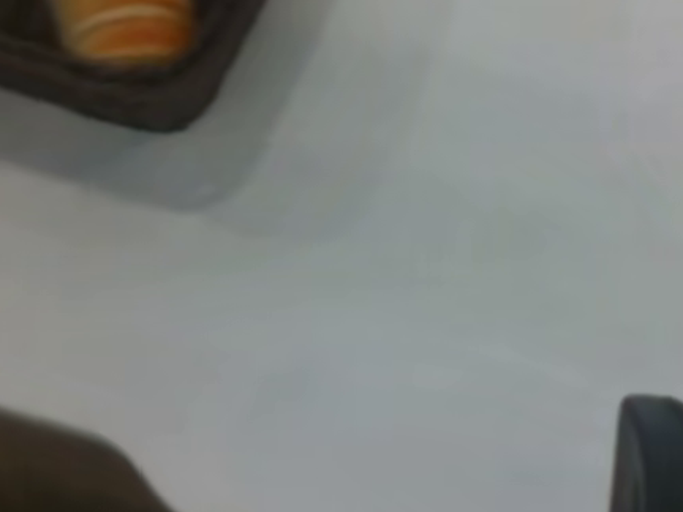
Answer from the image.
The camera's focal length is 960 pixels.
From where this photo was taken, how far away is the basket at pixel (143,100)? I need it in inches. 15.1
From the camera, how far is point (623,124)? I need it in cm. 48.4
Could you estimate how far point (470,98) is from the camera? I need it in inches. 19.3
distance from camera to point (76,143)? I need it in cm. 47.8
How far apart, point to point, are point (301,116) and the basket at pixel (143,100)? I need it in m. 0.117
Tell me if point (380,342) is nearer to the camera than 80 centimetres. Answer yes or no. yes
